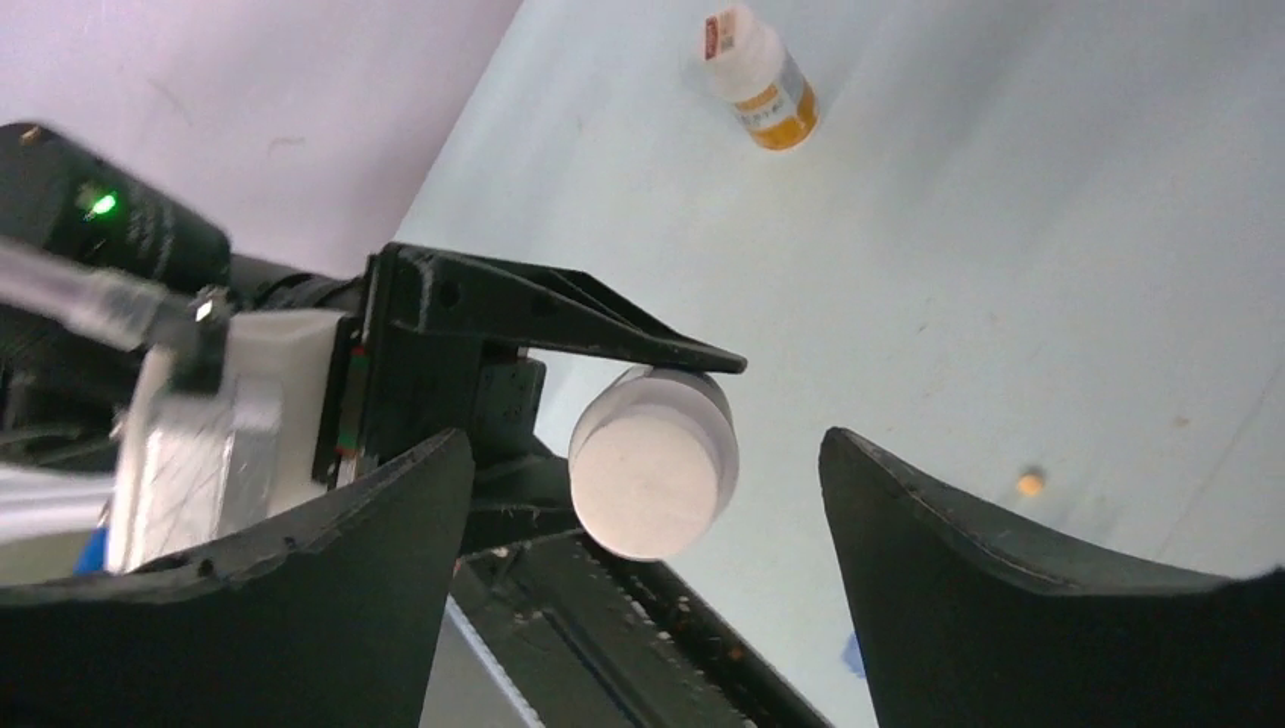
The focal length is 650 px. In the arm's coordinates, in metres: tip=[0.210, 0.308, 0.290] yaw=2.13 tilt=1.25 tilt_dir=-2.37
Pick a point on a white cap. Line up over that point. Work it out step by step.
White cap: at (653, 461)
Going straight down, the gripper lands at: (687, 453)
Error right in the picture ≈ -0.008 m
Error up in the picture ≈ -0.002 m
Picture right, in the arm's axes = (cos(yaw), sin(yaw)) = (cos(2.13), sin(2.13)) = (-0.531, 0.848)
Picture up, in the arm's axes = (-sin(yaw), cos(yaw)) = (-0.848, -0.531)
Move = error right × picture right + error up × picture up = -0.008 × (-0.531, 0.848) + (-0.002) × (-0.848, -0.531) = (0.006, -0.006) m
Goal = tip + move = (0.210, 0.308) + (0.006, -0.006) = (0.216, 0.302) m
Distance to move = √(0.006² + (-0.006)²) = 0.008 m
Already lined up (within 0.02 m)? 0.008 < 0.02, so yes
